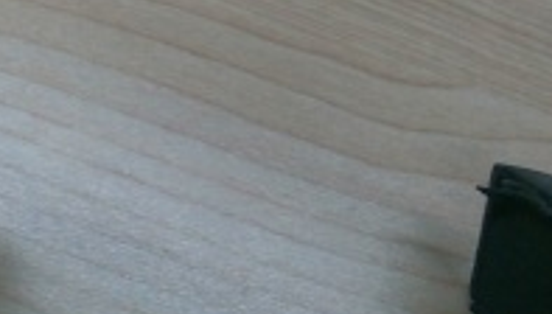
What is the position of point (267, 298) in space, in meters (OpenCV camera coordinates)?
(-0.002, 0.025, 0.109)

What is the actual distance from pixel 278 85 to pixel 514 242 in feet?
0.183

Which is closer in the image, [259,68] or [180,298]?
[180,298]

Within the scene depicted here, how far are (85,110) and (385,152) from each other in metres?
0.059

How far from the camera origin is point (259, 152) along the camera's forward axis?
0.120 meters

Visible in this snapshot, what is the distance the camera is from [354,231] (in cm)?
11.7

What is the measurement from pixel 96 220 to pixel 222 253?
24 mm

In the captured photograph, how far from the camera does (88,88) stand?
0.387 feet

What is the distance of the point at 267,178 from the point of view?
0.387 ft

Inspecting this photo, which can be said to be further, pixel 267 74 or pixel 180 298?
pixel 267 74

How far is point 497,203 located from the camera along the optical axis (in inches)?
3.51

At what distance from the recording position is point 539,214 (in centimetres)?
8.2

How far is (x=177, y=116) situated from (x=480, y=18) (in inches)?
2.75

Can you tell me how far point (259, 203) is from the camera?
116 mm

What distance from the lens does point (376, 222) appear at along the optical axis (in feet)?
0.389

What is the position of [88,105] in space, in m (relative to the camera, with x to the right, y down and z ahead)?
(-0.037, -0.010, 0.117)

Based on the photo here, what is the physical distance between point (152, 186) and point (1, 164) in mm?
29

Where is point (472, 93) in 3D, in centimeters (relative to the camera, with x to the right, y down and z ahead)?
(3.9, -1.3, 13.3)

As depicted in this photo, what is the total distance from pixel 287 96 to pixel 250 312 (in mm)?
44

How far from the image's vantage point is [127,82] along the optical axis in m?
0.120
